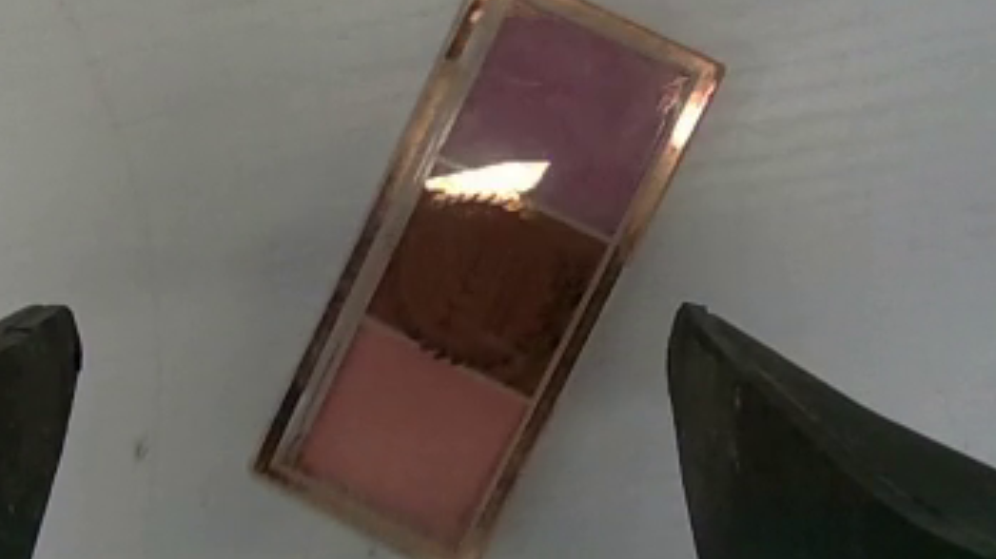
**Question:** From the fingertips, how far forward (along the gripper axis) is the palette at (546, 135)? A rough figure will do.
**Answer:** approx. 6 centimeters

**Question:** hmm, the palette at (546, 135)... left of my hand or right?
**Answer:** right

